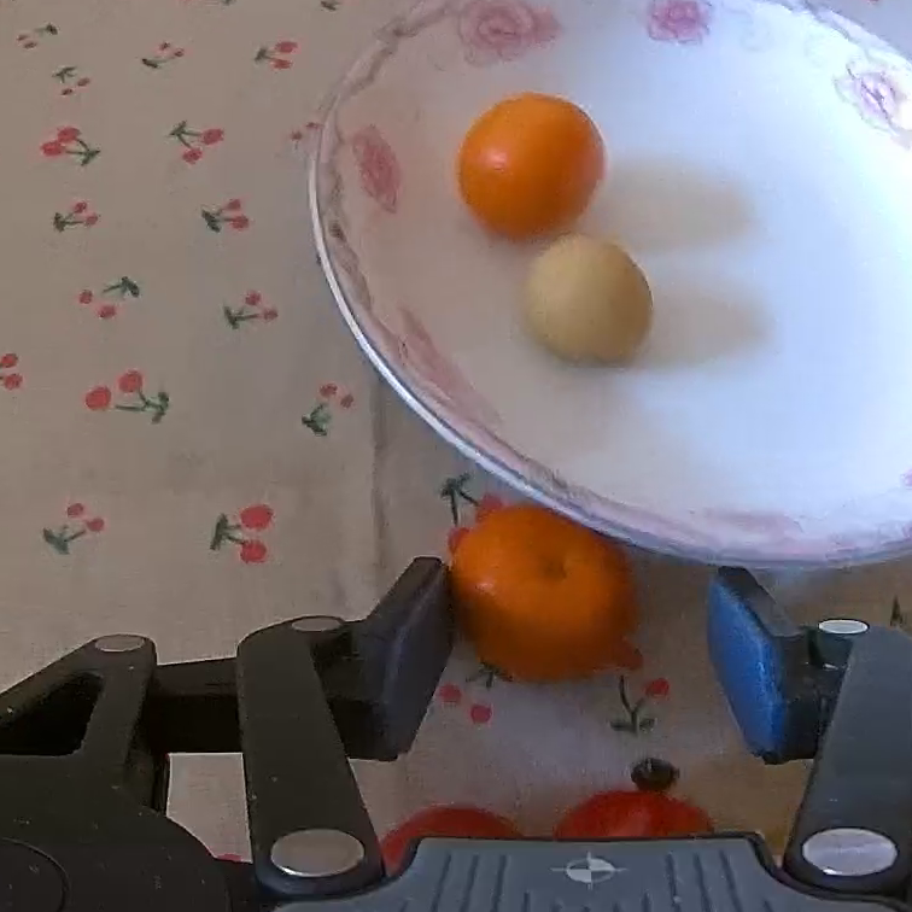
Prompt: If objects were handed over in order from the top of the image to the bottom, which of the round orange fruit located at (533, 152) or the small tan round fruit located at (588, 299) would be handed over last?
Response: the small tan round fruit

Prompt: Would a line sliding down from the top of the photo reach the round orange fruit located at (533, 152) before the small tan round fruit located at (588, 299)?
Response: yes

